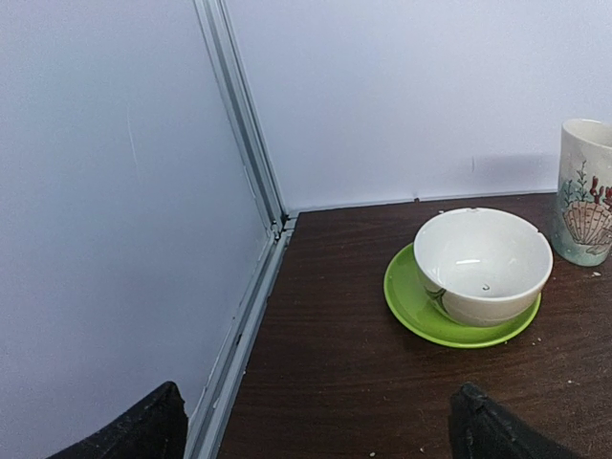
Input: Using the camera's axis convention (x right, y down, z forward), give the vector in meters that goes from the gripper's fingertips to the shell-print mug.
Output: (0.270, -0.053, 0.157)
